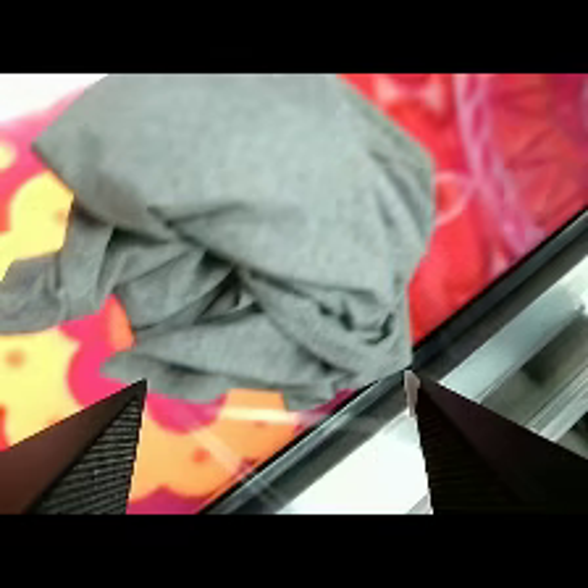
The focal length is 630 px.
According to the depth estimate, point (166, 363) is 41cm from the camera.
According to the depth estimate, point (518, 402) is 55cm from the camera.
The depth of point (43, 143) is 37cm.
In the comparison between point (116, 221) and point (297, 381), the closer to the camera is point (116, 221).
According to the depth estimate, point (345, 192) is 46cm from the camera.
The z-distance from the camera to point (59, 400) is 39cm.
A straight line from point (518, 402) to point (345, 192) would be 25cm long.
